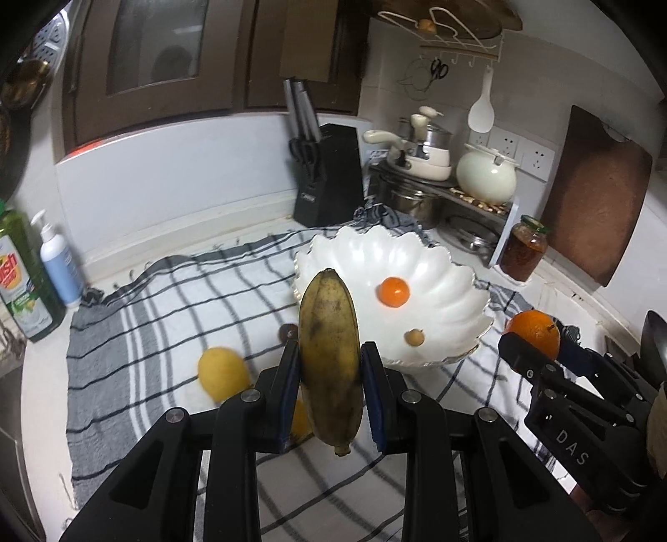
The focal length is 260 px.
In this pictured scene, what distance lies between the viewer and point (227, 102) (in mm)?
382

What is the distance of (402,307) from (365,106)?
24.10 inches

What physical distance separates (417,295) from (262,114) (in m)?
0.480

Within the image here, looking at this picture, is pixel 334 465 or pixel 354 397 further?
pixel 334 465

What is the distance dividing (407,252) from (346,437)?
1.244 feet

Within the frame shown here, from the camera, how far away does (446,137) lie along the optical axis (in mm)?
523

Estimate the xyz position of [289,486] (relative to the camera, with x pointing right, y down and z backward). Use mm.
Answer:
(-38, 188, -180)

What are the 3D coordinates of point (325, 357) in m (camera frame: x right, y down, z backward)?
(-0.002, 0.030, -0.100)

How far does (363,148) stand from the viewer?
23.28 inches

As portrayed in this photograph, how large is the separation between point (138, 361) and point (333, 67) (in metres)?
0.786

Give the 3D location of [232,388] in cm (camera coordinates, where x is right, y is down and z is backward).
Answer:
(-9.5, 10.3, -22.3)

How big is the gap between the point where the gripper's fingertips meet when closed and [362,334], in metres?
0.209

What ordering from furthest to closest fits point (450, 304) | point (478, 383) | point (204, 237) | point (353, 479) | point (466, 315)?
point (204, 237) > point (450, 304) > point (466, 315) > point (478, 383) > point (353, 479)

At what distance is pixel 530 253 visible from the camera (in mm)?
445

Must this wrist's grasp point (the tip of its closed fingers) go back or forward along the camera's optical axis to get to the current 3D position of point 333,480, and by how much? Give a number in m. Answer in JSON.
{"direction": "forward", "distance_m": 0.059}

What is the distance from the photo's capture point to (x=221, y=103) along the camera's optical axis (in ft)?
1.235

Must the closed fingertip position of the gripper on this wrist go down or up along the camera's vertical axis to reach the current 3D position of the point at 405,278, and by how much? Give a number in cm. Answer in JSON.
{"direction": "up", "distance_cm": 4.3}

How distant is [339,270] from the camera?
41.9 cm

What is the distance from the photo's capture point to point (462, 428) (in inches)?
2.40

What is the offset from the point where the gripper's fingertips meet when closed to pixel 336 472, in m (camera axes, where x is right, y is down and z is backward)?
(0.006, 0.145, -0.065)

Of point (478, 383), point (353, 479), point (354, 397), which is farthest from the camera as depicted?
point (478, 383)

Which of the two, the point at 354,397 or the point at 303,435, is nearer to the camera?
the point at 354,397

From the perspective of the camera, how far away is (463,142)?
592mm

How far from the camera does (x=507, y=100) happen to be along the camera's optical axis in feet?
1.412

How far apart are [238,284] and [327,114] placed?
0.499 metres

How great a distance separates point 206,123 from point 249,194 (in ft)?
0.642

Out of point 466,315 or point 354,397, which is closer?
point 354,397
